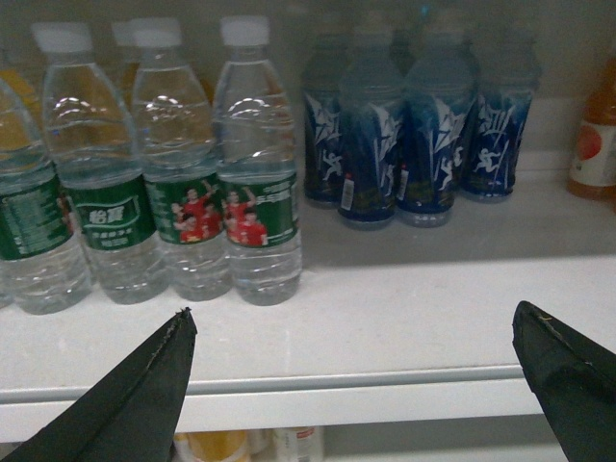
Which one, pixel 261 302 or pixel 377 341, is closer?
pixel 377 341

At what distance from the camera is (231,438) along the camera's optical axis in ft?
1.457

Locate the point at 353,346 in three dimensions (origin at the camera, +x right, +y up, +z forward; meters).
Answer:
(0.028, -0.081, 0.299)

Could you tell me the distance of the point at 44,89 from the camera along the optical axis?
0.263 metres

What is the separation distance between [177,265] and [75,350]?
9.9 centimetres

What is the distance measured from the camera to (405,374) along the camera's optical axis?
10.91 inches

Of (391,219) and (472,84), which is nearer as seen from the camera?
(472,84)

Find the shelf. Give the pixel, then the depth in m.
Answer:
[386, 327], 0.317 m

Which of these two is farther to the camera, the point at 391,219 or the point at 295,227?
the point at 391,219

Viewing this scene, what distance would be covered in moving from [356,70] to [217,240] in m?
0.220

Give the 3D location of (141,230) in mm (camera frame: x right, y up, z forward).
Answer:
(-144, 10, 315)

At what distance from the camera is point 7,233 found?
287 mm

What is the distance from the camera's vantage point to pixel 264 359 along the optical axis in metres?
0.290

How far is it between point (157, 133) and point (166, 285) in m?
0.149

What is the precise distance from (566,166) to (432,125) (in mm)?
296

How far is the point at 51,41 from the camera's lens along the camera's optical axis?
9.84 inches

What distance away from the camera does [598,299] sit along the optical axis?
13.50 inches

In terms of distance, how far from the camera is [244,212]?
0.949 ft
